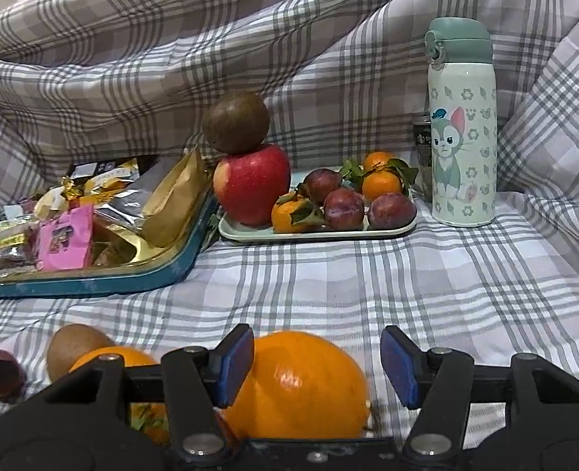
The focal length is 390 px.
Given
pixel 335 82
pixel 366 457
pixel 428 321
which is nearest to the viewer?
pixel 366 457

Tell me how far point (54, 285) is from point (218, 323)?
0.597 ft

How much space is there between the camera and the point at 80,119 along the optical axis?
17.05 inches

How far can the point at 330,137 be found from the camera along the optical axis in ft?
1.417

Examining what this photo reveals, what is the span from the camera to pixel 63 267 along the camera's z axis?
1.081 feet

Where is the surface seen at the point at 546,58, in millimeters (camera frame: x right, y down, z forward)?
(250, -178, 293)

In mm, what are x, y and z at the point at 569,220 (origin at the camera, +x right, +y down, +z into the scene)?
(231, -13, 262)

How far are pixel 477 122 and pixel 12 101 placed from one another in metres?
0.569

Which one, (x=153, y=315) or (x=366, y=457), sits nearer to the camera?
(x=366, y=457)

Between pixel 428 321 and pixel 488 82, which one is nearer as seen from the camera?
pixel 428 321

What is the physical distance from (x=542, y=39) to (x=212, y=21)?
0.354 m

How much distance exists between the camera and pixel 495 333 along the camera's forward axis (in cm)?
22.7

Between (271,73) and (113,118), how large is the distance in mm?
201

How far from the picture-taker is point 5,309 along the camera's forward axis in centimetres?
33.0

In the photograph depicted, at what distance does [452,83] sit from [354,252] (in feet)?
0.557

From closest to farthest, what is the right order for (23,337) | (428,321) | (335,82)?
1. (428,321)
2. (23,337)
3. (335,82)

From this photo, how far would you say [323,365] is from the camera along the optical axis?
168mm

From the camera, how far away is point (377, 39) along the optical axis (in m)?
0.338

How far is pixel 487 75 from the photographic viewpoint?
28.5cm

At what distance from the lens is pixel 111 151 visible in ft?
1.633

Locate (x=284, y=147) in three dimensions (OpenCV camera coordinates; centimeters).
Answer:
(-0.7, -10.2, 44.1)

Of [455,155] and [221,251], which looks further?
[221,251]
